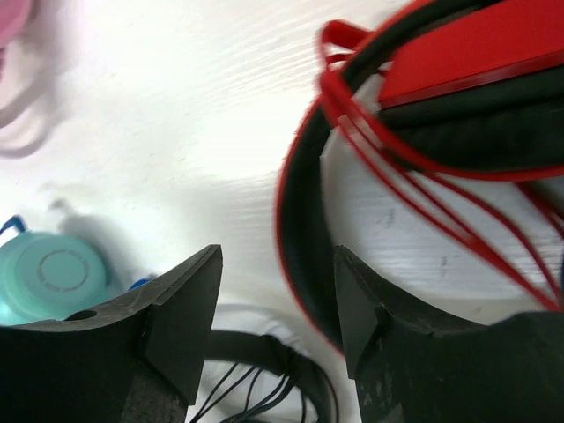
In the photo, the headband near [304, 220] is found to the right of the gripper.
